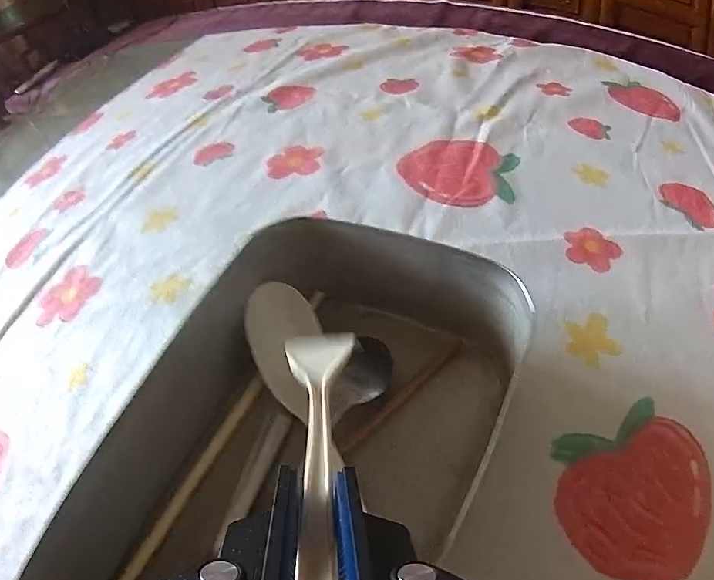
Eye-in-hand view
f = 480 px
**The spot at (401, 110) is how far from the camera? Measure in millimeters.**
Somewhere near 373mm.

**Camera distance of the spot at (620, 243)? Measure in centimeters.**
Close to 25.1cm.

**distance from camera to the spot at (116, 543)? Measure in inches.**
5.9in.

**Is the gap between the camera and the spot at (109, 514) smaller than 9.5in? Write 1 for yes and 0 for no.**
1

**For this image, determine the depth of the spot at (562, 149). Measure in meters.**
0.319m from the camera.

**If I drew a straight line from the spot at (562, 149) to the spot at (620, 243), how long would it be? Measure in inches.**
I'd say 4.0in.

